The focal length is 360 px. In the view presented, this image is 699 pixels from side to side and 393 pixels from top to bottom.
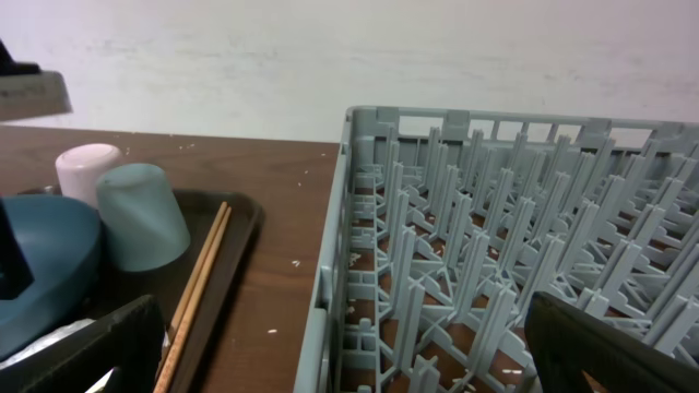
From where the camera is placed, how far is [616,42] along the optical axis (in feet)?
1.65

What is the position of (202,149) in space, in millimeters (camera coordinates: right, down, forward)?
(-234, -75, 575)

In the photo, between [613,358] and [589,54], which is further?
[589,54]

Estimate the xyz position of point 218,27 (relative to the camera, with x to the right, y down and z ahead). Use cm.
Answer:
(-19.3, -25.3, 53.3)

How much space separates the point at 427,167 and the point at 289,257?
22.1 cm

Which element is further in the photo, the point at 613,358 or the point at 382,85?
the point at 382,85

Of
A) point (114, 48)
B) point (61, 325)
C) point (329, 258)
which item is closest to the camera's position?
point (329, 258)

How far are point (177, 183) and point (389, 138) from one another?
292mm

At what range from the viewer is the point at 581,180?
1.334 feet

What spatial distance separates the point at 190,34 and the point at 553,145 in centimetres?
54.0

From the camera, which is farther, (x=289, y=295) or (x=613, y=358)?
(x=289, y=295)

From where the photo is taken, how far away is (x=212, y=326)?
274 mm

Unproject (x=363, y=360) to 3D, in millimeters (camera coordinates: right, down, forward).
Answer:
(12, 117, 249)

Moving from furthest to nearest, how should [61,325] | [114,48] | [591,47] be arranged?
[114,48] > [591,47] > [61,325]

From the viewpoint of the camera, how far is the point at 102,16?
535 mm

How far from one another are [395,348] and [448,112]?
32.0 centimetres

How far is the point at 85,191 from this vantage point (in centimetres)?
34.1

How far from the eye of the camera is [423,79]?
0.55m

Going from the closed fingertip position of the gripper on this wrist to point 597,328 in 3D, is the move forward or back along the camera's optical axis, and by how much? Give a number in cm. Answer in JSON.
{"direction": "back", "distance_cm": 2.7}

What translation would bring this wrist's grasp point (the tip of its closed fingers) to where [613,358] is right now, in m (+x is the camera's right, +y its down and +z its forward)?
(0.047, -0.006, -0.033)

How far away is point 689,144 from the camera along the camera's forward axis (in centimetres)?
43.4

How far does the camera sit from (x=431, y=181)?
46.2 centimetres

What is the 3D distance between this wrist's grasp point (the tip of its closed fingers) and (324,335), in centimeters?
8.4

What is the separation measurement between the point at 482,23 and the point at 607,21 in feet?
0.56

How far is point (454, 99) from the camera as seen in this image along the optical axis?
559 millimetres

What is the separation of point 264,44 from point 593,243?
1.662 ft

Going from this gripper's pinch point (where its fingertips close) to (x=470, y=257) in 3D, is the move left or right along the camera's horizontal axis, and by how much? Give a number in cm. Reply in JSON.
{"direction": "right", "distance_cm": 9.3}
